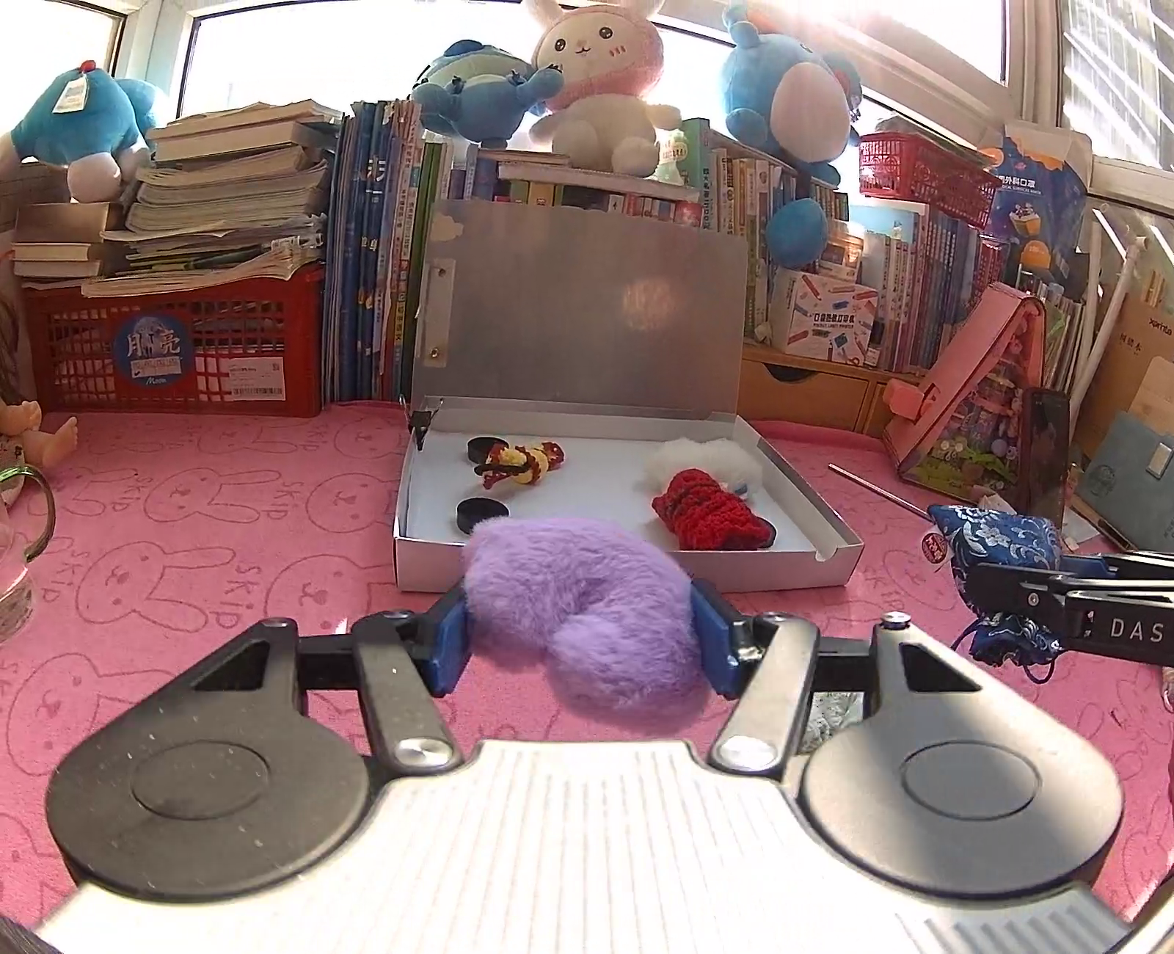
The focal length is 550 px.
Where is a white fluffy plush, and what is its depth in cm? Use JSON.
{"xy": [731, 465], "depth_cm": 40.9}
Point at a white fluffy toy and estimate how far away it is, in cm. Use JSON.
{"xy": [605, 51], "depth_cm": 47.9}
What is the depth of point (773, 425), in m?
0.590
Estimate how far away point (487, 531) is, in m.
0.145
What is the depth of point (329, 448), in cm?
42.3
